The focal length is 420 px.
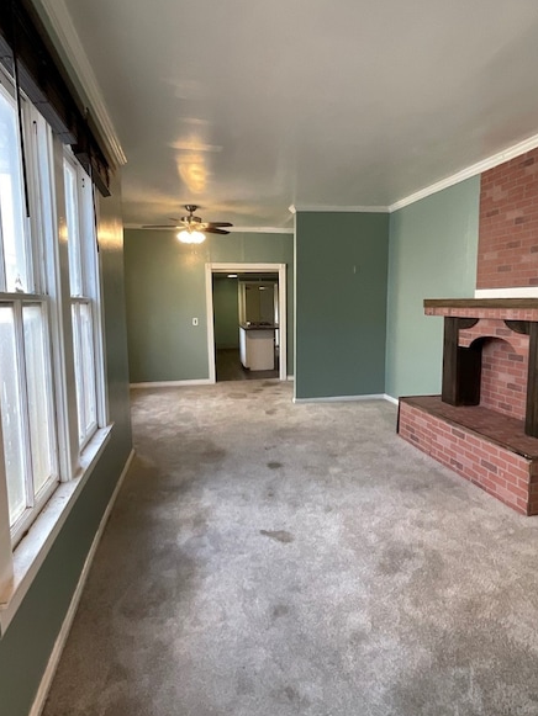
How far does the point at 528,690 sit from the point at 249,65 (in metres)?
2.93

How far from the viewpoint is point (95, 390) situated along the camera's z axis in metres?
2.80

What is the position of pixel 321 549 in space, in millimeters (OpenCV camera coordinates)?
(302, 1052, 2350)

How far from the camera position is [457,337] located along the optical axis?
367 cm

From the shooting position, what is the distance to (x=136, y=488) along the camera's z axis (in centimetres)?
319

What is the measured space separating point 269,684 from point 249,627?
28 cm

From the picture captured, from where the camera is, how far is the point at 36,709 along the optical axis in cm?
144

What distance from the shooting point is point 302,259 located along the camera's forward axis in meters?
5.30

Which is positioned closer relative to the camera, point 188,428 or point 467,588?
point 467,588

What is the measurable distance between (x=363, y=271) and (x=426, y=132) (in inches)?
101

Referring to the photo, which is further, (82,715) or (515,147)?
(515,147)

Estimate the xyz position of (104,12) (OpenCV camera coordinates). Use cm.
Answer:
(-69, -146, 178)

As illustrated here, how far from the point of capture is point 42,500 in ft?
5.74

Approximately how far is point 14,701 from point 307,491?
2058mm

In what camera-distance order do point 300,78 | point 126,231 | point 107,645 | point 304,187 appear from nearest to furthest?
point 107,645 → point 300,78 → point 304,187 → point 126,231

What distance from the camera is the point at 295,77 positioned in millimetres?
2227

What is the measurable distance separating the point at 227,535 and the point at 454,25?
2.82 m

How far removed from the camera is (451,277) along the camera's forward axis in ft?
13.7

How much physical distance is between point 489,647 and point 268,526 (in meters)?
1.31

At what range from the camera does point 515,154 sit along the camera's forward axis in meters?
3.24

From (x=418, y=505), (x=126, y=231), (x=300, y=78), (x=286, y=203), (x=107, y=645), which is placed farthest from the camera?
(x=126, y=231)

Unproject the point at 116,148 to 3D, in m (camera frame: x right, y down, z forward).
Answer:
(-1.14, -1.60, 3.23)

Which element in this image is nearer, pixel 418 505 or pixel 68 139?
pixel 68 139
